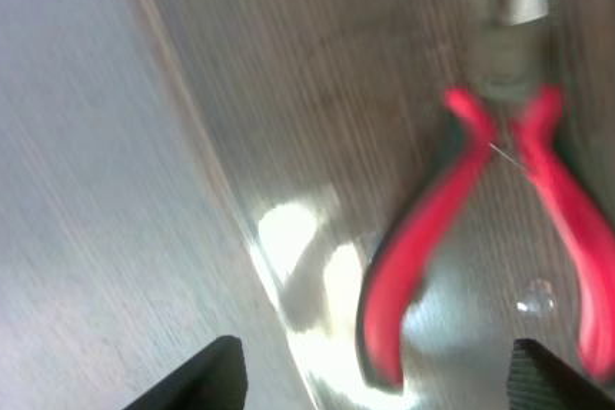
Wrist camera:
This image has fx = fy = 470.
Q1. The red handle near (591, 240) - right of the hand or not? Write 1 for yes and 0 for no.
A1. 1

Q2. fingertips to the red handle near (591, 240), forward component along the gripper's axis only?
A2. The red handle near (591, 240) is 3.6 centimeters ahead.

